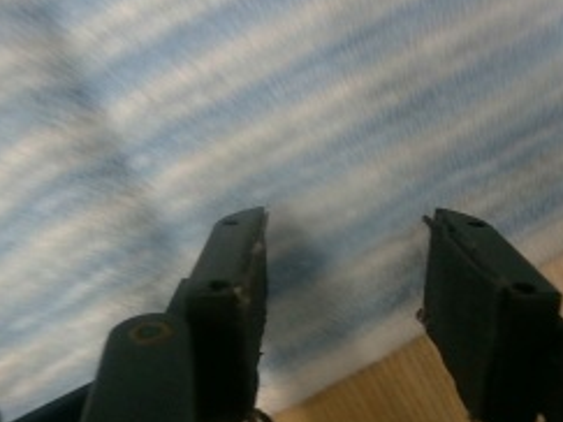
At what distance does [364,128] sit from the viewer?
116 mm

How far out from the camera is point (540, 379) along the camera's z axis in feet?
0.23

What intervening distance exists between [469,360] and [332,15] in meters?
0.08

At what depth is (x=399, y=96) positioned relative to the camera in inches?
4.55

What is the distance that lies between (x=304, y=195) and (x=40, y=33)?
0.230 ft

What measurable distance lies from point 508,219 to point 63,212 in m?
0.10

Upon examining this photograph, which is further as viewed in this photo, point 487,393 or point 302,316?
point 302,316

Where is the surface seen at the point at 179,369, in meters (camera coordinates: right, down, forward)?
(-0.013, 0.020, 0.062)

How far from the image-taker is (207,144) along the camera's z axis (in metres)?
0.12

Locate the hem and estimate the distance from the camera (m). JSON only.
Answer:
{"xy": [353, 358], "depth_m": 0.117}

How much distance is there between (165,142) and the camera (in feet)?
0.38

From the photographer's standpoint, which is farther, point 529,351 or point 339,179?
point 339,179

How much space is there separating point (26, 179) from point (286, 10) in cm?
7.1

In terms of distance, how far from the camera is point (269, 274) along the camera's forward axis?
11.7 cm

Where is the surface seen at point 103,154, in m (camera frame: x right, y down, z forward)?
(-0.041, -0.013, 0.117)

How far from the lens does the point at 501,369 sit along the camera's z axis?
7.1cm

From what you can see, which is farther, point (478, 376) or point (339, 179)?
point (339, 179)

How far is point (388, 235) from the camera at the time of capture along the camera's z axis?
11.6cm
